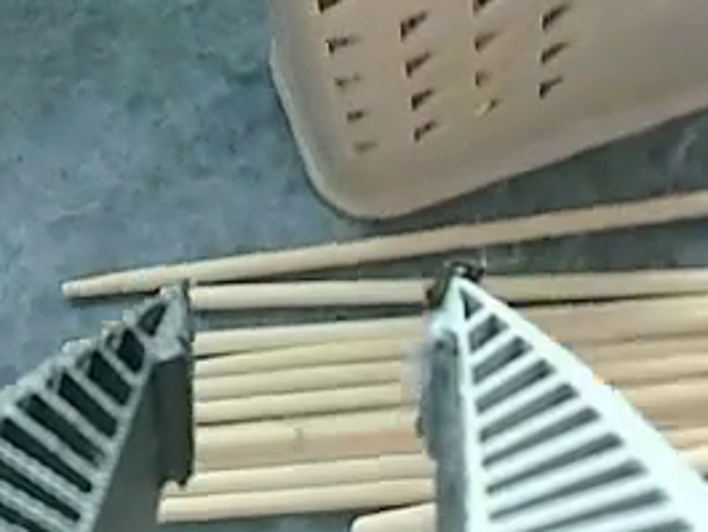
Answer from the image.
1. From the camera, how far is the spot at pixel [565, 316], in cm?
29.6
2. Seen from the camera, which is farther off, the spot at pixel [62, 442] or the spot at pixel [388, 517]?
spot at pixel [388, 517]
3. depth from camera for the spot at pixel [265, 169]
I need it in cm.
33.0
4. Work out which of the spot at pixel [557, 375] and the spot at pixel [166, 12] is closer to the camera.
spot at pixel [557, 375]
5. how about the spot at pixel [332, 38], is it farther than 50 centimeters from the camera
no
